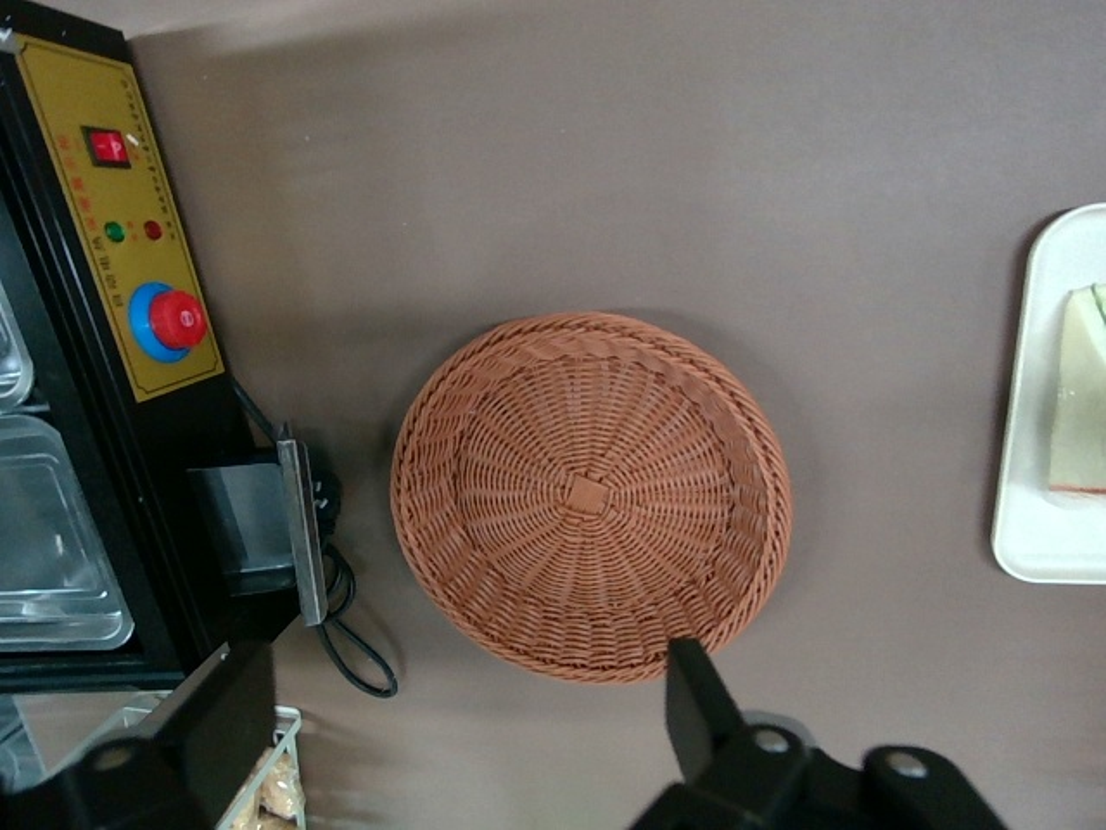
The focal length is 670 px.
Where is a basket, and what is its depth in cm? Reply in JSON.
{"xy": [593, 491], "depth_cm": 52.2}
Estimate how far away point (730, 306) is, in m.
0.48
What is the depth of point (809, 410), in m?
0.49
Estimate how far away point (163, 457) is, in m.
0.47
